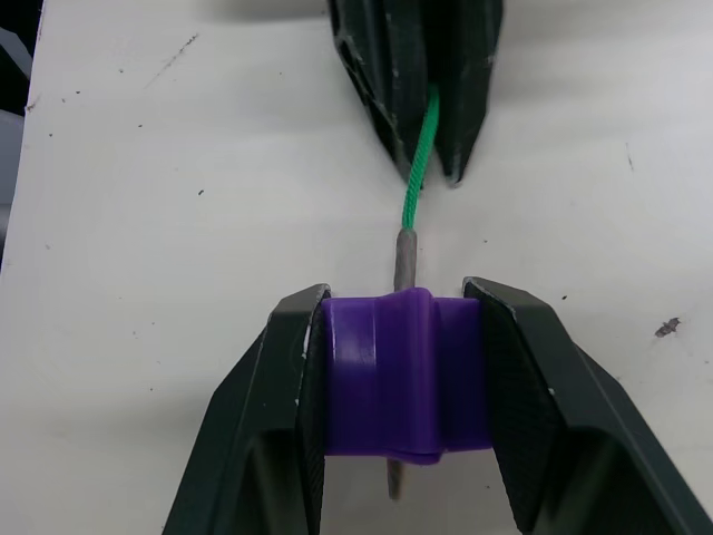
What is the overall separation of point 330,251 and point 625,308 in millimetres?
75

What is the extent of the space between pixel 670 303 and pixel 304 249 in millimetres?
93

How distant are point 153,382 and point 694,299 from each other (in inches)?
5.30

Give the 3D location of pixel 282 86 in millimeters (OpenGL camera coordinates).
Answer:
(-22, 53, -129)

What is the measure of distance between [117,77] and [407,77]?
0.097 meters

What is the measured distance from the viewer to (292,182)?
0.119 m

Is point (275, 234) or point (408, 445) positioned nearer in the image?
point (408, 445)

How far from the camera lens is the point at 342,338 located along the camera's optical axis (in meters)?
0.082

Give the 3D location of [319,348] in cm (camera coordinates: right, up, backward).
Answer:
(-0.7, -1.5, -7.6)

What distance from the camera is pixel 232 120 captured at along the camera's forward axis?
12.7cm

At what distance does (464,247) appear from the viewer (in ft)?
0.357

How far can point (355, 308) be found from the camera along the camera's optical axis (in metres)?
0.084

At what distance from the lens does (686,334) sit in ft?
0.345

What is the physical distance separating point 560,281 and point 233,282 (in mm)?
82

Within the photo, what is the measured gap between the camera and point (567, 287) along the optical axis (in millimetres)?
108

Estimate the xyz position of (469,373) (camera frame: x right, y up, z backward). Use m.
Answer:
(0.021, -0.020, -0.081)

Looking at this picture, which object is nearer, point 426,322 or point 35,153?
point 426,322

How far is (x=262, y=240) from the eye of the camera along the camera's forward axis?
0.115m

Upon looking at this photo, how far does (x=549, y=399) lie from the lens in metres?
0.059

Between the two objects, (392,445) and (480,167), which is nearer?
(392,445)

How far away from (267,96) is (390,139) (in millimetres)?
43
